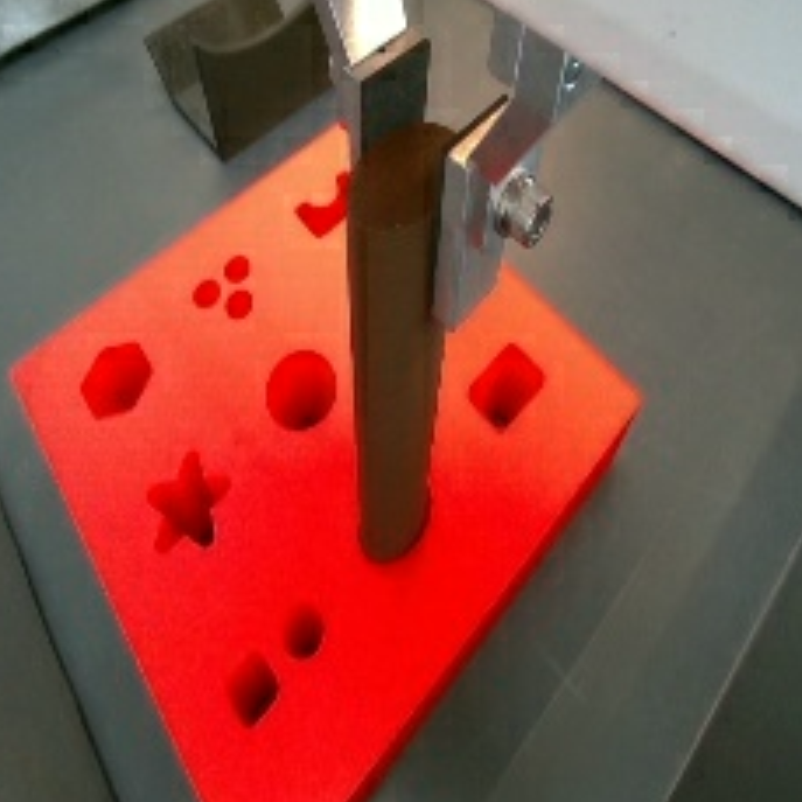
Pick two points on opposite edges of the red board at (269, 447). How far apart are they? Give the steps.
True size: about 23.2 cm
Edge pixels: (113, 291), (472, 650)
Size in pixels = sqrt((472 - 113)^2 + (650 - 291)^2) = 508 px
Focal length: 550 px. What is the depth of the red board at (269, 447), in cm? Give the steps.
Distance from the camera = focal length * true size / size in pixels = 550 * 23.2 / 508 = 25.1 cm
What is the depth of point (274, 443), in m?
0.258
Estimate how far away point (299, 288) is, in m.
0.299
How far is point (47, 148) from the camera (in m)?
0.438
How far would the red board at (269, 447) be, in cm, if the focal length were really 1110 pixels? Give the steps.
Distance from the camera = focal length * true size / size in pixels = 1110 * 23.2 / 508 = 50.7 cm
